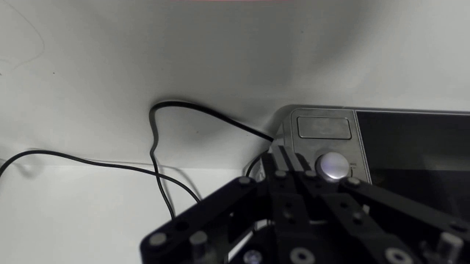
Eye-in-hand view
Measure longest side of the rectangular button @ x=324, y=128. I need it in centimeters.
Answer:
5.9
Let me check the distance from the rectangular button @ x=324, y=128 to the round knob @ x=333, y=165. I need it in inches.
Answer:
1.9
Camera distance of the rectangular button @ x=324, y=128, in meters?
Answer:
0.285
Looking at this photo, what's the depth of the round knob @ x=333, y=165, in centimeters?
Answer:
25.5
